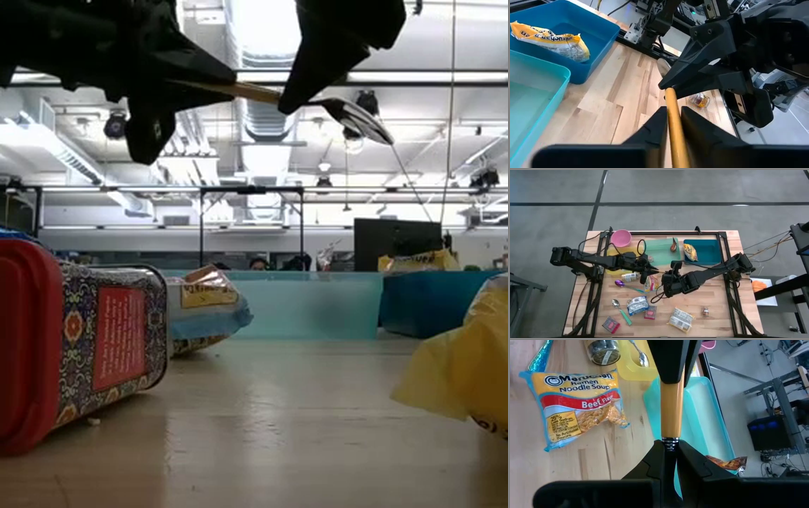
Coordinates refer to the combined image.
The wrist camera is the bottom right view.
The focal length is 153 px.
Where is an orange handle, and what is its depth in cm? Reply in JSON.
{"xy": [670, 410], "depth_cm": 9.7}
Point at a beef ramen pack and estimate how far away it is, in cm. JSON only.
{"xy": [580, 405], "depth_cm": 21.5}
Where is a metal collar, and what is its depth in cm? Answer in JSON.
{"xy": [670, 441], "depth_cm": 9.9}
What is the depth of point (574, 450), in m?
0.238
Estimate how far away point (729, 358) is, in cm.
289.1
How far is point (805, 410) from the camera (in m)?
2.638
